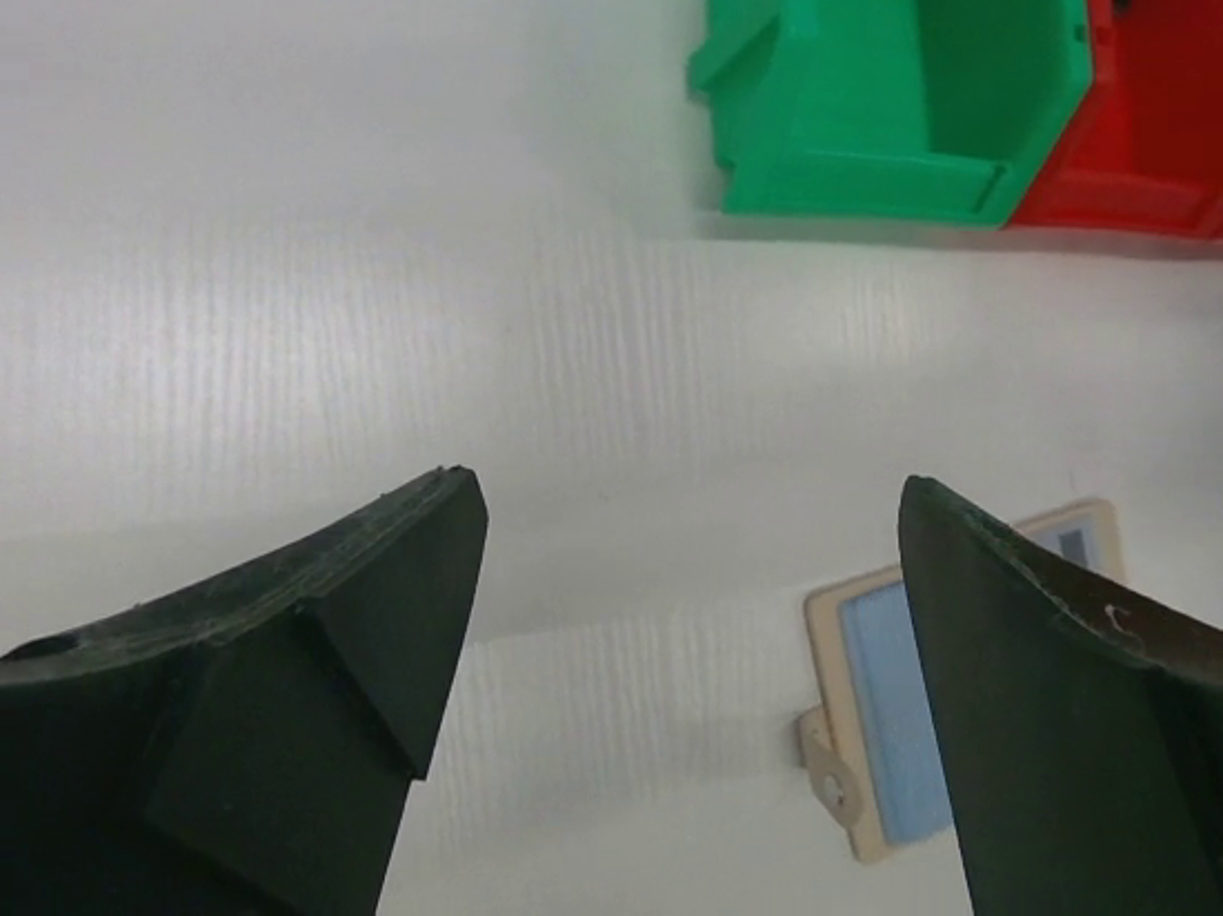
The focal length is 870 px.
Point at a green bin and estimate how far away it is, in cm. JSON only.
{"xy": [870, 94], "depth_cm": 35.2}
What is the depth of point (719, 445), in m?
0.32
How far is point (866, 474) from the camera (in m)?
0.34
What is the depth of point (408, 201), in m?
0.28
